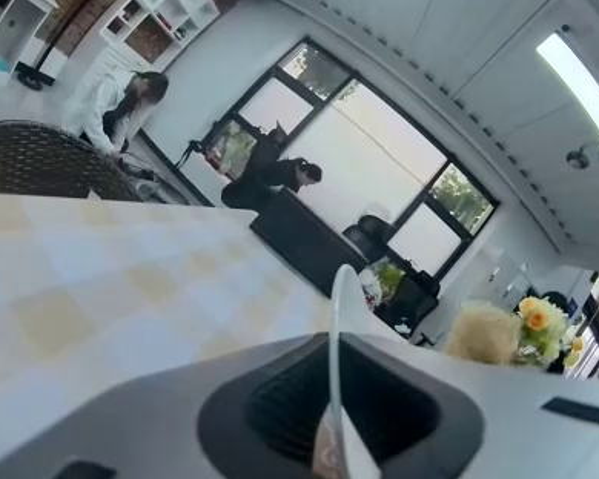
depth of the point at (380, 231)
I need it in metres. Answer in JSON.
=> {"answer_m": 1.5}
Tell me if the point at (206, 333) is farther away than the point at (444, 283). Answer in JSON.
=> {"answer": false}
Range to the point at (416, 238) in metres? Answer in JSON.
=> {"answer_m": 2.6}
quick q: the point at (304, 31) farther from cam than the point at (432, 75)? Answer in JSON.
=> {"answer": true}
Depth to the point at (443, 274), please. I need it in metres. Answer in JSON.
=> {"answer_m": 2.5}
